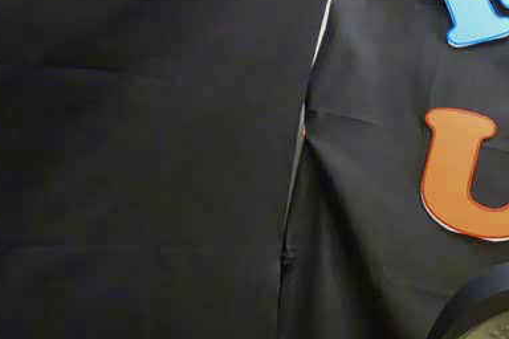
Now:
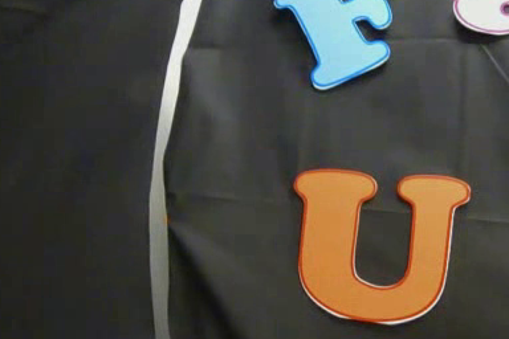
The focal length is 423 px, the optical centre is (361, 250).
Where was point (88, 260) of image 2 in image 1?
[239, 155]
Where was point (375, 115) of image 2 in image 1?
[497, 74]
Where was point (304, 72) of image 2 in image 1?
[441, 30]
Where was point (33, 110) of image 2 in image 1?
[218, 17]
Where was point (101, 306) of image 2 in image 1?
[240, 199]
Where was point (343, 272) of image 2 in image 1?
[459, 192]
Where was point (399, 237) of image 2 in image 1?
out of view
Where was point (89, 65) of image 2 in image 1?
out of view
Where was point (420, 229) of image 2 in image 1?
out of view
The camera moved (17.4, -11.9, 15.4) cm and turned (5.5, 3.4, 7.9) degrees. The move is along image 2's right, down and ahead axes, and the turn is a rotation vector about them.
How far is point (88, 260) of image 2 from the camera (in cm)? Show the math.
Same point in image 1: (239, 155)
Lens distortion: too large to triangulate
Estimated depth ≈ 63.4 cm
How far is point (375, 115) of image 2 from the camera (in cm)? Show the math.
Same point in image 1: (497, 74)
Lens distortion: too large to triangulate
Estimated depth ≈ 73.8 cm
